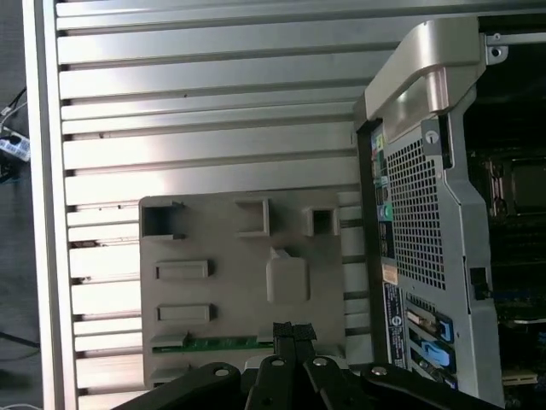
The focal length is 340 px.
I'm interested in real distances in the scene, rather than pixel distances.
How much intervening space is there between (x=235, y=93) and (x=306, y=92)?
8.0 centimetres

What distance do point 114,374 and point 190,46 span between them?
372 millimetres

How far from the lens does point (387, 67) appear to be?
264 mm

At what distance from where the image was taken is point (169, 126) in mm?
376

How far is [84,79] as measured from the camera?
0.376 m

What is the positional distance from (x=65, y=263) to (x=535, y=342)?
51.1 centimetres

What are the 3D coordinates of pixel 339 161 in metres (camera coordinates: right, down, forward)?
(0.076, -0.054, 0.378)

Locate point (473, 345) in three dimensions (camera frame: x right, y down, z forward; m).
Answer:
(0.124, 0.083, 0.204)

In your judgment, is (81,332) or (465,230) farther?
(81,332)

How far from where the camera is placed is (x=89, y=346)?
36.5 centimetres

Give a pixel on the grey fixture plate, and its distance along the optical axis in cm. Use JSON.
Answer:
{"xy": [222, 248], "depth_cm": 36.4}

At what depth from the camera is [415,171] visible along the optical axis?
0.263 metres

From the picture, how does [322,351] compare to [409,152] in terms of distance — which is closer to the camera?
[409,152]

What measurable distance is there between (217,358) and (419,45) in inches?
13.19

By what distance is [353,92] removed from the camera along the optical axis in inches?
14.99

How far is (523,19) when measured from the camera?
21.2 cm

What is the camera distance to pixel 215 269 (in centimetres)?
36.3
